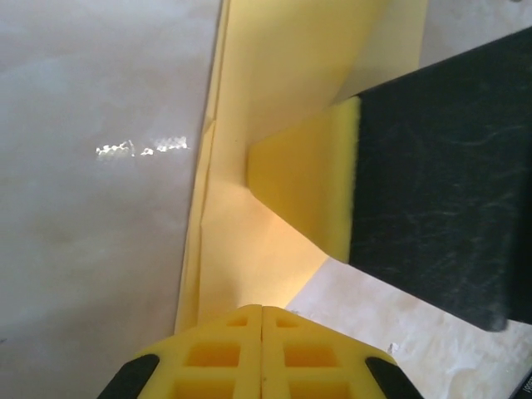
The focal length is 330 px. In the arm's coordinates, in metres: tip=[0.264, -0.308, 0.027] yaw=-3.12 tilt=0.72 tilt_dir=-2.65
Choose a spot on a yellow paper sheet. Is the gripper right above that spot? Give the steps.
Yellow paper sheet: pixel (291, 50)
Spot straight below the gripper: (238, 305)
Error right in the picture: about 0.020 m
Error up in the picture: about 0.081 m
Picture right, in the arm's axes = (cos(yaw), sin(yaw)) = (cos(-3.12), sin(-3.12)) = (-1.000, -0.022)
Picture up, in the arm's axes = (-sin(yaw), cos(yaw)) = (0.022, -1.000)
Move = error right * picture right + error up * picture up = 0.020 * (-1.000, -0.022) + 0.081 * (0.022, -1.000) = (-0.018, -0.081) m
Target = tip + move = (0.264, -0.308) + (-0.018, -0.081) = (0.246, -0.389) m
Length of the move = sqrt((-0.018)^2 + (-0.081)^2) = 0.083 m
Lined up (within 0.02 m)? 0.083 >= 0.02, so no
